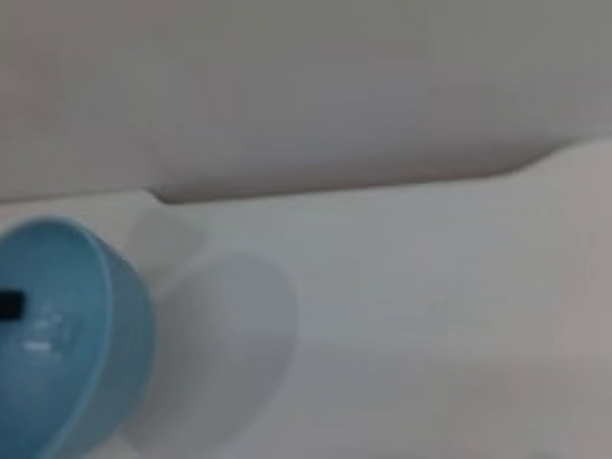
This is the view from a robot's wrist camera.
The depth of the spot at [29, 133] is 53.4 cm.
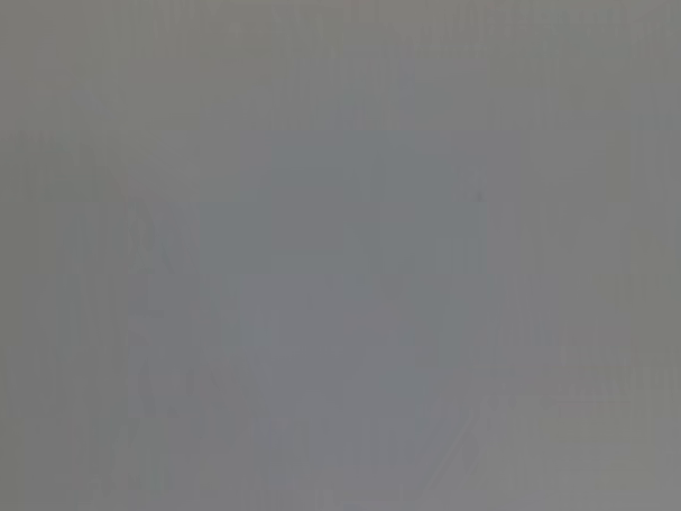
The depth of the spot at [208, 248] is 33.4 cm.
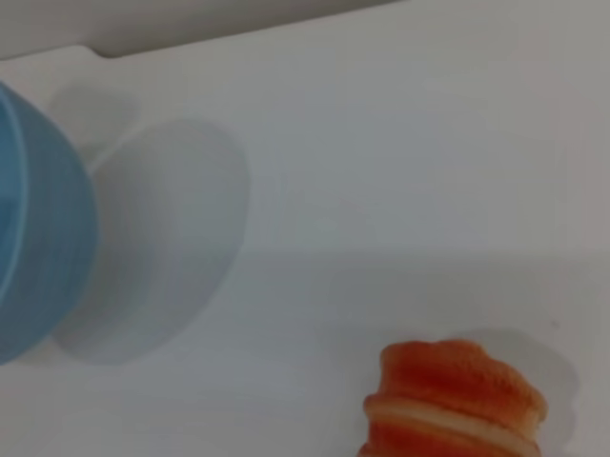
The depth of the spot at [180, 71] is 40.0 cm.
